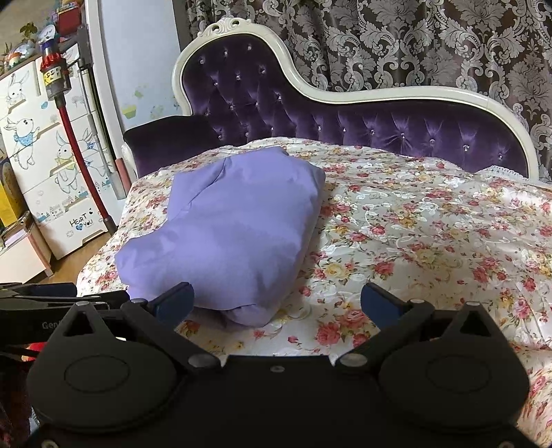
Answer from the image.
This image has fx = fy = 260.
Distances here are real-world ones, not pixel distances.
Kindly provide the distance between pixel x=338, y=259 and pixel x=257, y=204.
Around 0.117m.
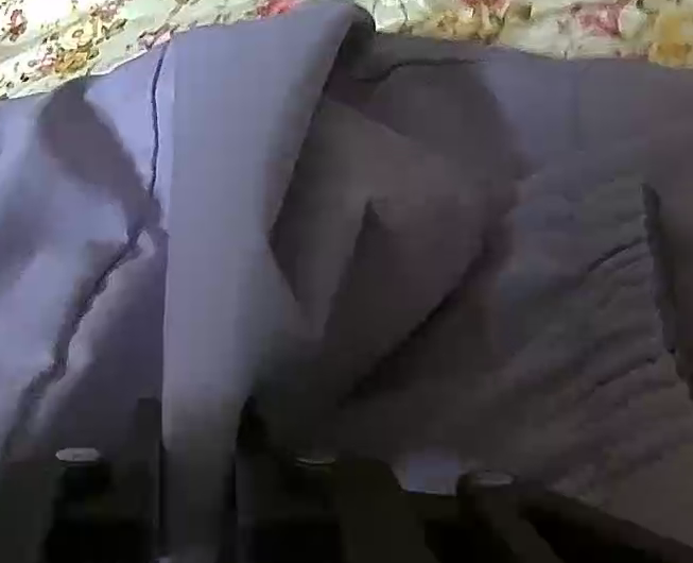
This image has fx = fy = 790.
Kindly provide the distance between pixel x=115, y=478 and pixel x=586, y=467.
Around 0.083m.
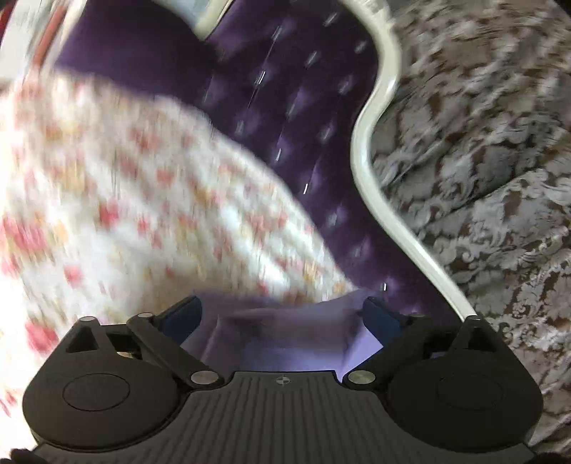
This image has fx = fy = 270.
Kindly provide the distance between pixel x=417, y=172 and pixel x=370, y=412.
Around 0.585m.
